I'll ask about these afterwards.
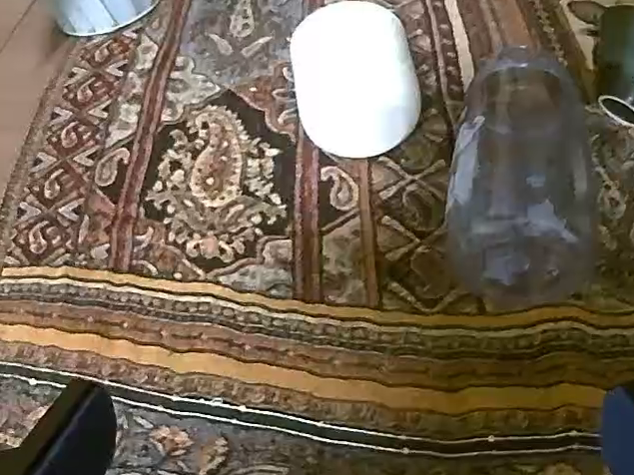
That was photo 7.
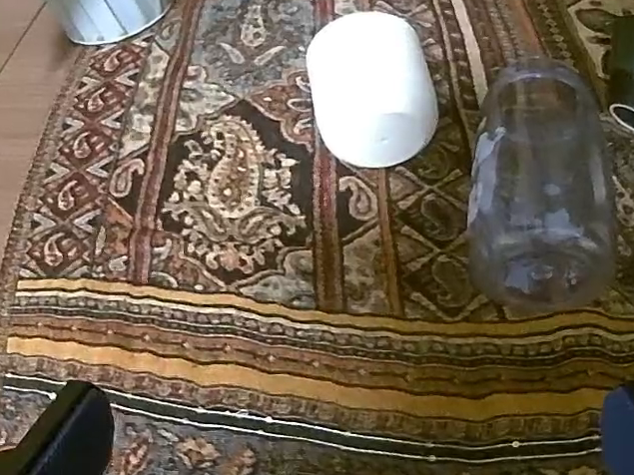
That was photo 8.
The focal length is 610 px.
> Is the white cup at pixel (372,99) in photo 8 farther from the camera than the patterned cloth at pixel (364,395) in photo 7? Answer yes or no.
yes
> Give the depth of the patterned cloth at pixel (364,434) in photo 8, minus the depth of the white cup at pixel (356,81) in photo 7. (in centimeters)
-4.5 cm
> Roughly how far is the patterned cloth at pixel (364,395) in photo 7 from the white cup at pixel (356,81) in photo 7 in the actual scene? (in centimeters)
roughly 15.3 cm
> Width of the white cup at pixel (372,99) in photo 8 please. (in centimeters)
roughly 6.4 cm
